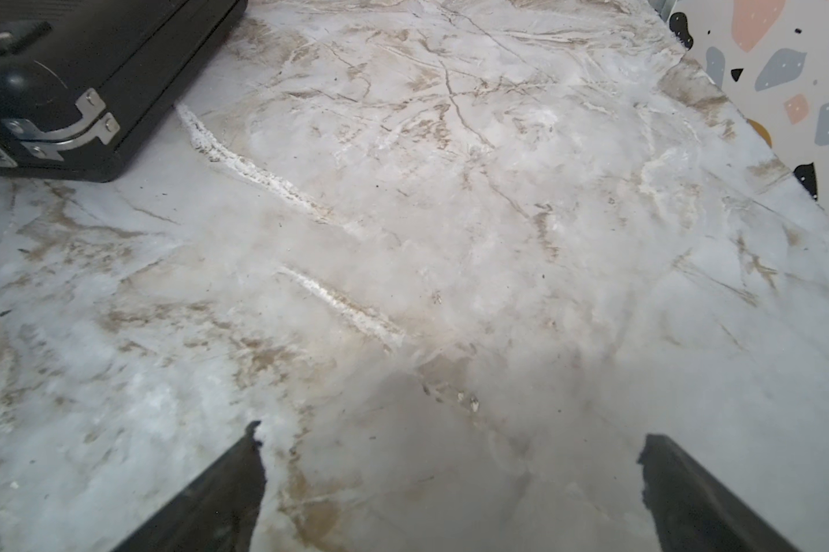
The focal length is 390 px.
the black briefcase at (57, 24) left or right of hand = left
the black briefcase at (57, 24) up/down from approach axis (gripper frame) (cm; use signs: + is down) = -8.9
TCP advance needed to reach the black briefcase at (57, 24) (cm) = 14.4
